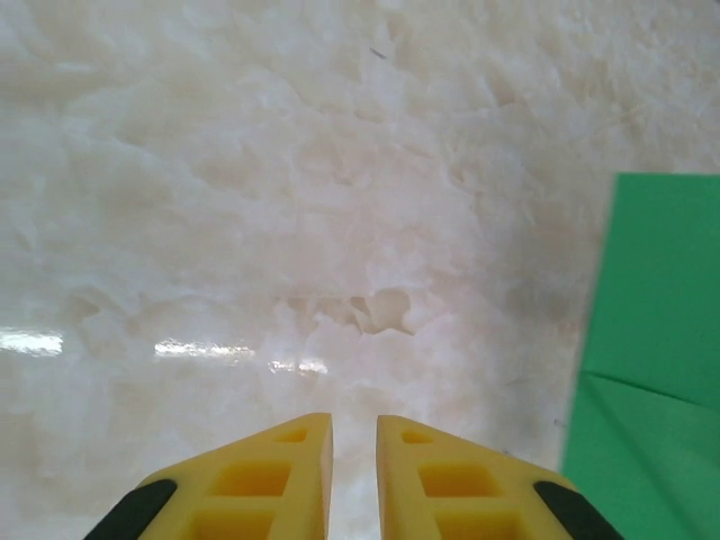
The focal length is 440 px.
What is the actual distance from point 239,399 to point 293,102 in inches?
6.28

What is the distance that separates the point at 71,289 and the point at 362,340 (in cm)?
14.1

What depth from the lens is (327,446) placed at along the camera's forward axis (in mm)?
85

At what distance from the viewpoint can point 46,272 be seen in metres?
0.18

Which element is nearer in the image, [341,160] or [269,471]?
[269,471]

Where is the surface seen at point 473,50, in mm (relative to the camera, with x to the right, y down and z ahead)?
(86, -161, 316)

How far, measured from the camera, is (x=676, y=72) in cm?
45.3

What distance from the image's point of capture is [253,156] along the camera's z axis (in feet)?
0.75

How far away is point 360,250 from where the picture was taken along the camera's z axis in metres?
0.25

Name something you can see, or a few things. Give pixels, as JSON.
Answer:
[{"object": "green paper", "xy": [658, 338]}]

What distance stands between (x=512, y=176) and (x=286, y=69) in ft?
0.57

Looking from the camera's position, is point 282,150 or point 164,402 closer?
point 164,402

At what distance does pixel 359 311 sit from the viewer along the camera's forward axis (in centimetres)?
24.7

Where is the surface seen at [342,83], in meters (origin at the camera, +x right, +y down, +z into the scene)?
(-0.006, -0.112, 0.261)

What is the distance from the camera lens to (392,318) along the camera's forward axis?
10.07 inches

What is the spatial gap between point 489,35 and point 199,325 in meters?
0.29

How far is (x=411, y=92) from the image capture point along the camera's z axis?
284mm

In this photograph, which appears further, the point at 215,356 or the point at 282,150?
the point at 282,150
